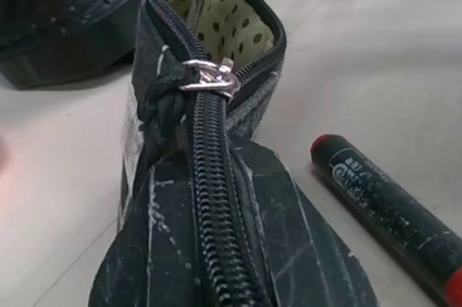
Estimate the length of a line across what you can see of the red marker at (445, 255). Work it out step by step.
True size ~ 1.9 cm
Endpoints: (420, 282), (461, 239)
Size in the image = sqrt((461 - 420)**2 + (282 - 239)**2) = 59 px
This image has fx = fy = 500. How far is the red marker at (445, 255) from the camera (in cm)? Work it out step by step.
Distance from the camera = focal length * true size / size in the image = 500 * 1.9 / 59 = 16.1 cm
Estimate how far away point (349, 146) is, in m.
0.215
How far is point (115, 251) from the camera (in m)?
0.068
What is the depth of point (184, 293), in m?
0.060
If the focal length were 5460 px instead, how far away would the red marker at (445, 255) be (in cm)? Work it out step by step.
Distance from the camera = focal length * true size / size in the image = 5460 * 1.9 / 59 = 175.8 cm
